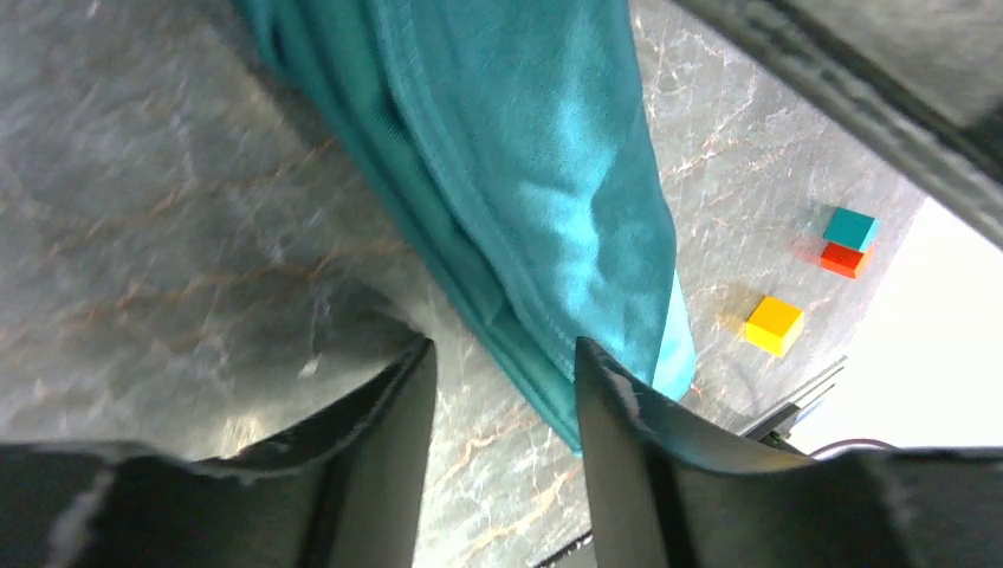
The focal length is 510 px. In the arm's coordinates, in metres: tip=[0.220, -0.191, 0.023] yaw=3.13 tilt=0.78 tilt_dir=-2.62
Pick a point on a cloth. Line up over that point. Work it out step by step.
Cloth: at (474, 94)
Going straight down, the gripper lands at: (498, 346)
Offset right in the image: about -0.007 m
Offset up in the image: about 0.071 m
Image right, in the arm's axes = (cos(yaw), sin(yaw)) = (cos(3.13), sin(3.13)) = (-1.000, 0.012)
Image up, in the arm's axes = (-sin(yaw), cos(yaw)) = (-0.012, -1.000)
Move = offset right * image right + offset up * image up = -0.007 * (-1.000, 0.012) + 0.071 * (-0.012, -1.000) = (0.006, -0.071) m
Goal = tip + move = (0.220, -0.191) + (0.006, -0.071) = (0.226, -0.262) m
Length of the move = sqrt(0.006^2 + (-0.071)^2) = 0.071 m
Lined up before the move (within 0.02 m)? 0.071 >= 0.02, so no
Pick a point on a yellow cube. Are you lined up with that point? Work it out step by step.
Yellow cube: at (775, 324)
Going straight down, the gripper lands at: (498, 346)
Offset right in the image: about 0.233 m
Offset up in the image: about -0.097 m (as if seen from straight overhead; perspective puts the point's pixel above the landing spot)
Image right, in the arm's axes = (cos(yaw), sin(yaw)) = (cos(3.13), sin(3.13)) = (-1.000, 0.012)
Image up, in the arm's axes = (-sin(yaw), cos(yaw)) = (-0.012, -1.000)
Move = offset right * image right + offset up * image up = 0.233 * (-1.000, 0.012) + (-0.097) * (-0.012, -1.000) = (-0.232, 0.100) m
Goal = tip + move = (0.220, -0.191) + (-0.232, 0.100) = (-0.012, -0.091) m
Length of the move = sqrt((-0.232)^2 + 0.100^2) = 0.253 m
Lined up (within 0.02 m)? 0.253 >= 0.02, so no
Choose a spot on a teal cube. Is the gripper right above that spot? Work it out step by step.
Teal cube: at (851, 231)
Going straight down, the gripper lands at: (498, 346)
Offset right in the image: about 0.330 m
Offset up in the image: about -0.058 m (as if seen from straight overhead; perspective puts the point's pixel above the landing spot)
Image right, in the arm's axes = (cos(yaw), sin(yaw)) = (cos(3.13), sin(3.13)) = (-1.000, 0.012)
Image up, in the arm's axes = (-sin(yaw), cos(yaw)) = (-0.012, -1.000)
Move = offset right * image right + offset up * image up = 0.330 * (-1.000, 0.012) + (-0.058) * (-0.012, -1.000) = (-0.329, 0.062) m
Goal = tip + move = (0.220, -0.191) + (-0.329, 0.062) = (-0.109, -0.129) m
Length of the move = sqrt((-0.329)^2 + 0.062^2) = 0.335 m
Lined up (within 0.02 m)? 0.335 >= 0.02, so no
